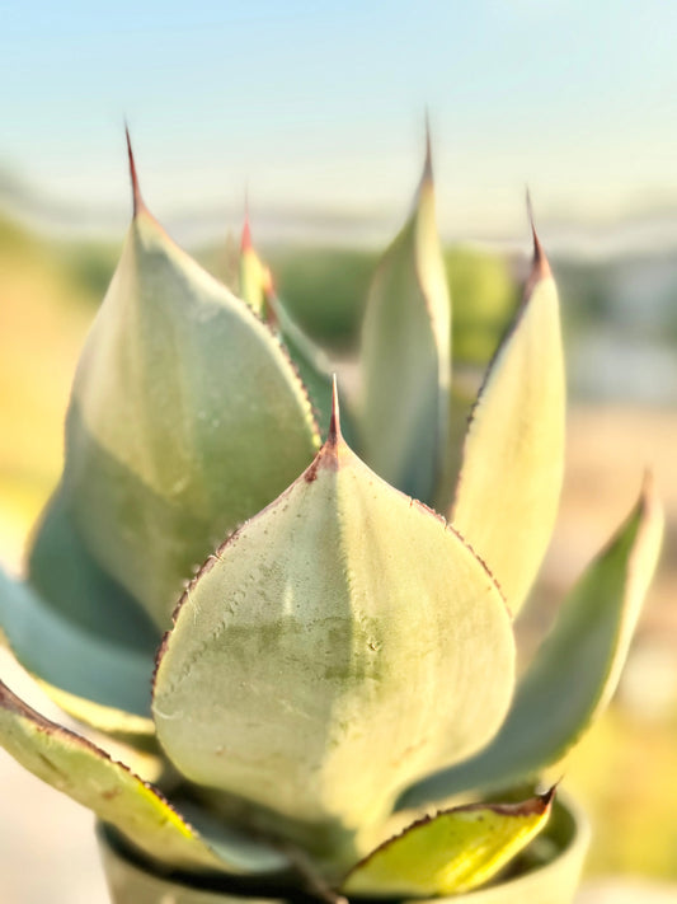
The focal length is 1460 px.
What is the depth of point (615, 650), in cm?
37.4
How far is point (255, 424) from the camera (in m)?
0.371
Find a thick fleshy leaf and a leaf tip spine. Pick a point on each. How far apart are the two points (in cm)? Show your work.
Thick fleshy leaf: at (175, 420), depth ≈ 36.9 cm
Leaf tip spine: at (537, 251), depth ≈ 36.2 cm
Gap in the image plane ≈ 10.0 cm
Depth gap = 36.9 - 36.2 = 0.7 cm
Total distance = sqrt(gap in the image plane^2 + depth gap^2) = sqrt(10.0^2 + 0.7^2) = 10.0 cm
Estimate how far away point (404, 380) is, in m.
0.421
